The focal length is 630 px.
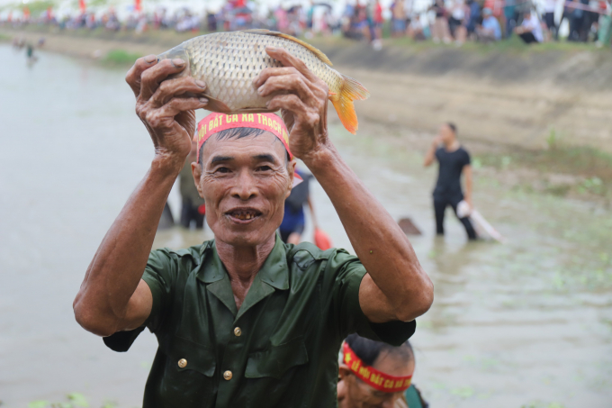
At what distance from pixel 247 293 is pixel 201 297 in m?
0.16

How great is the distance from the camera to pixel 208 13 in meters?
37.3

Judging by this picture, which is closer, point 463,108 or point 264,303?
point 264,303

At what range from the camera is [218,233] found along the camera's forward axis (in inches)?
87.0

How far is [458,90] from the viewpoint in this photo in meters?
19.3

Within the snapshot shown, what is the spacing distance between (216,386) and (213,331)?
19cm

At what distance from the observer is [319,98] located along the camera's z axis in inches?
74.9

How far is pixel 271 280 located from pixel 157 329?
18.0 inches

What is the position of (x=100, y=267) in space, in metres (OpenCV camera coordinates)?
(-0.64, 0.20, 1.97)

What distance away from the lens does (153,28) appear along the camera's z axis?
47562 mm

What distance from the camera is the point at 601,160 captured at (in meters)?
13.4

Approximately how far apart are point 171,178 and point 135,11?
61.0m

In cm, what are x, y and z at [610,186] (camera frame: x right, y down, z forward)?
(597, -34, 1237)

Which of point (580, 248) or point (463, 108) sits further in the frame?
point (463, 108)

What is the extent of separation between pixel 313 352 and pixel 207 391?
0.39 meters

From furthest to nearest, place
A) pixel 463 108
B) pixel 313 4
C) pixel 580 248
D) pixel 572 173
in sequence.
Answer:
pixel 313 4, pixel 463 108, pixel 572 173, pixel 580 248

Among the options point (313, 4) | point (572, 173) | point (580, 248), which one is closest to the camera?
point (580, 248)

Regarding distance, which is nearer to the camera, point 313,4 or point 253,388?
point 253,388

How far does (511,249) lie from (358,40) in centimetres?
1974

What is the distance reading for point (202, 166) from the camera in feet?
7.69

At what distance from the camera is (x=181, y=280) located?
2.32 meters

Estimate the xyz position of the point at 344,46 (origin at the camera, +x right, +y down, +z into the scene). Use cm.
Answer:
(168, -690, 2764)

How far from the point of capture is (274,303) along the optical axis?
2248 mm
